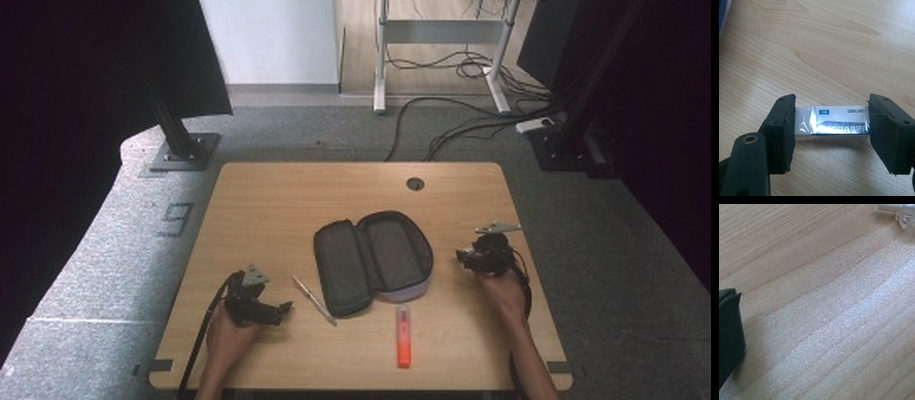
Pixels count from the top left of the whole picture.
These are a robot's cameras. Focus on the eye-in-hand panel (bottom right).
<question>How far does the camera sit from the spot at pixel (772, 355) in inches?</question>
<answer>3.9 inches.</answer>
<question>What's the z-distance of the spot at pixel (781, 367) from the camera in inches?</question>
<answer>3.8 inches.</answer>
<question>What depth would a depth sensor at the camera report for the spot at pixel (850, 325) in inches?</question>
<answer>3.9 inches.</answer>
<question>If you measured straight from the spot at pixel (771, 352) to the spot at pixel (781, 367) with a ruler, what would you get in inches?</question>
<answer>0.3 inches.</answer>
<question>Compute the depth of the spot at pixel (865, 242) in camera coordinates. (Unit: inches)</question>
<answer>4.5 inches.</answer>
